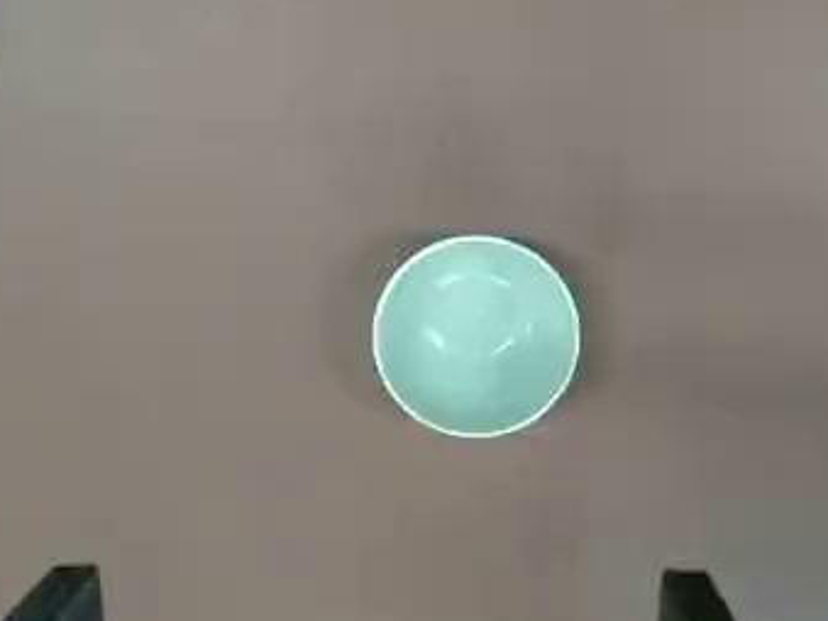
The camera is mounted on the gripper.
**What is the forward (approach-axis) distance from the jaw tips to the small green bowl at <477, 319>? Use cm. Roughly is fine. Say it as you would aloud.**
forty-four centimetres

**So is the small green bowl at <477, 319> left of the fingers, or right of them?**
right

